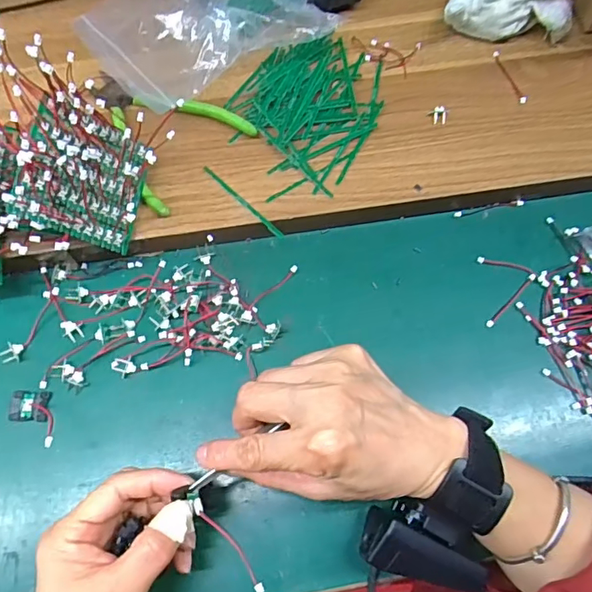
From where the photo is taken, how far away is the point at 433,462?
27.6cm

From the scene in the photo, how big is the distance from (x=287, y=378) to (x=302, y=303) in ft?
0.389

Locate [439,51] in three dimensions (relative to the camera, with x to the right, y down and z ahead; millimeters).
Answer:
(126, -214, 444)

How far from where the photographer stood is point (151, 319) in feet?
1.254

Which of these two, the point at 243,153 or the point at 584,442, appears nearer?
the point at 584,442

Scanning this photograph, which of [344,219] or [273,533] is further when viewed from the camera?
[344,219]

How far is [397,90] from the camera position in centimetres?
42.9

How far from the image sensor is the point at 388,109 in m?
0.421

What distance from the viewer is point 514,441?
0.358 m

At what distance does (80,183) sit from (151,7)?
0.679 ft

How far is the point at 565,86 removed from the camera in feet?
1.404

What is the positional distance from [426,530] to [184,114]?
35.7 cm

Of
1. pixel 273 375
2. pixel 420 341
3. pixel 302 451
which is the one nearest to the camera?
pixel 302 451

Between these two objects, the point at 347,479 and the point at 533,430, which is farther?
the point at 533,430

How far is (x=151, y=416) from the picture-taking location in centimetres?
36.2

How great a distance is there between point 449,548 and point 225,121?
34.5cm

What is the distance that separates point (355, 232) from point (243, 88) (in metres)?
0.156

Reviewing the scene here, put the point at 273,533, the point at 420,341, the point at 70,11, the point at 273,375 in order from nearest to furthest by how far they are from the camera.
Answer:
the point at 273,375, the point at 273,533, the point at 420,341, the point at 70,11

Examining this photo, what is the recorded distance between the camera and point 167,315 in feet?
1.256

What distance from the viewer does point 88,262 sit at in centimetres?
40.3

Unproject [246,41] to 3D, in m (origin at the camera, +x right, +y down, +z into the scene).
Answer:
(-0.043, -0.220, 0.439)

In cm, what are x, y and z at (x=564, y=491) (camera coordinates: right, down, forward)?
(15.6, 11.4, 29.5)

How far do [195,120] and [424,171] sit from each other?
0.630ft
